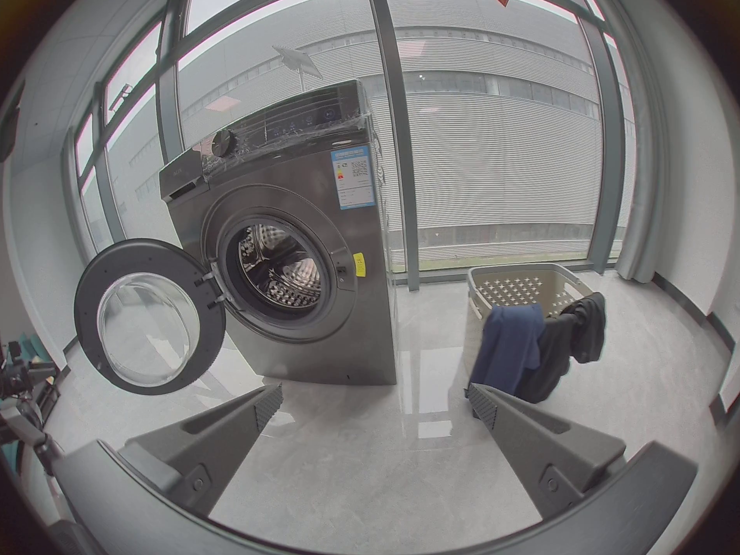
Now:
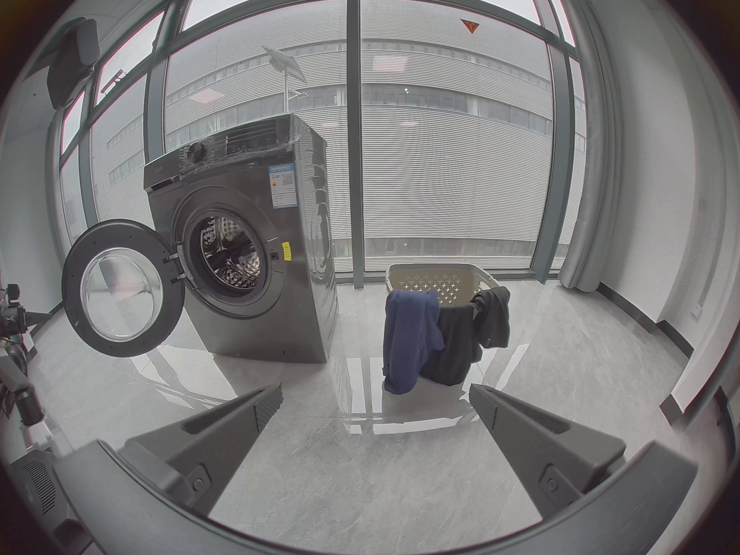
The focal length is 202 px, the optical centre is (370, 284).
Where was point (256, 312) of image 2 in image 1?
[316, 335]
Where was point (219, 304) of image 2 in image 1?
[270, 328]
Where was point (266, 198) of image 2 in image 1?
[329, 195]
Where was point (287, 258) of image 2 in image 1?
[361, 274]
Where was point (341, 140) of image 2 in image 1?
[384, 126]
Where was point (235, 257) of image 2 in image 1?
[279, 268]
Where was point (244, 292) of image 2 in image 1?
[300, 312]
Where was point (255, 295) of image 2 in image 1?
[316, 317]
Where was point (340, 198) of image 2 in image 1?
[388, 192]
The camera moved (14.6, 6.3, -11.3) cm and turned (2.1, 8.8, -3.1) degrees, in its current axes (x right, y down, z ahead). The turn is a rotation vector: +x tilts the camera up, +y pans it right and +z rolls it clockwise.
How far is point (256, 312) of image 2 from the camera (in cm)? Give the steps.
Same point in image 1: (316, 335)
Lens distortion: too large to triangulate
Estimated depth: about 64.7 cm
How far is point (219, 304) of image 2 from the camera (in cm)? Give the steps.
Same point in image 1: (270, 328)
Lens distortion: too large to triangulate
Estimated depth: about 63.5 cm
